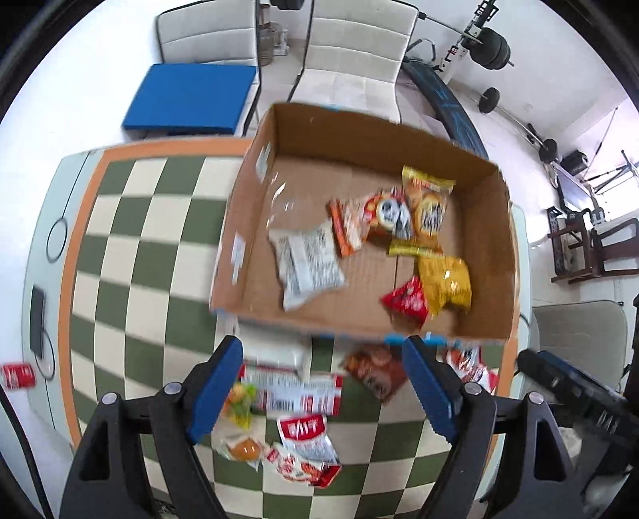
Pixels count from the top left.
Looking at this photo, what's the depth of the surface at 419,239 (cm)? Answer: 31.3 centimeters, roughly.
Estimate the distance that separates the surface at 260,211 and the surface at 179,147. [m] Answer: About 0.206 meters, straight-line.
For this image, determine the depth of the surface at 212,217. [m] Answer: The camera is 0.316 meters from the surface at 212,217.
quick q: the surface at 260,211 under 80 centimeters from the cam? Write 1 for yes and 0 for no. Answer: 1
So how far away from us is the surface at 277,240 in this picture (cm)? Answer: The surface at 277,240 sits about 31.0 centimeters away.
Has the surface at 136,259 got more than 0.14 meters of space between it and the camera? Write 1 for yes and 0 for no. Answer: 1
